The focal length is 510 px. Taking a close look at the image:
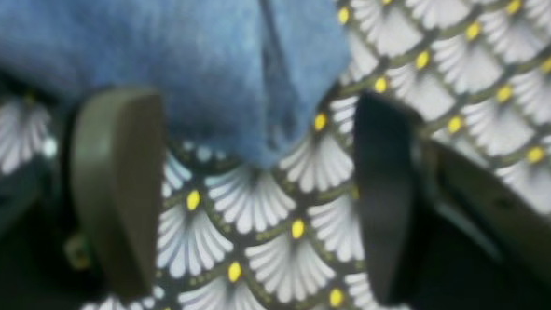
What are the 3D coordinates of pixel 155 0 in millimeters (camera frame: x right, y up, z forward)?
(-37, 47, 156)

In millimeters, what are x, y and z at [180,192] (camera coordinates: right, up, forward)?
(-33, -13, 174)

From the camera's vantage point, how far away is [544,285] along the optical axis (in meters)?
0.063

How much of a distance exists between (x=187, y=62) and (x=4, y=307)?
10.3cm

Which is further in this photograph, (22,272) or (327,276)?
(327,276)

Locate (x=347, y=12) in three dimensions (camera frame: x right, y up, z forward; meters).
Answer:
(0.027, 0.054, 0.197)

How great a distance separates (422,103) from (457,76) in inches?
0.80

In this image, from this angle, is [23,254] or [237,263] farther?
[237,263]

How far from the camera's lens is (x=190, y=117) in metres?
0.166

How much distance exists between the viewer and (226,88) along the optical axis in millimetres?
163

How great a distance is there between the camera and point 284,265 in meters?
0.182

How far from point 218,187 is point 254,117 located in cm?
2.8

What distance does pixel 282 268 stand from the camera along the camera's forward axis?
0.597ft

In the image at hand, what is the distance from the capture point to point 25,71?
15.5 cm

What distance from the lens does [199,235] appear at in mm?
175

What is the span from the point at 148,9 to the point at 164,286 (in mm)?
90

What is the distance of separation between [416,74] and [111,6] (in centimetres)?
11.8

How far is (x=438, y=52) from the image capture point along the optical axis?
20.9cm

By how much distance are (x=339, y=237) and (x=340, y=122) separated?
0.141 ft

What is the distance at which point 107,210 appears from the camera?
0.081 meters

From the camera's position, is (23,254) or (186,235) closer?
(23,254)
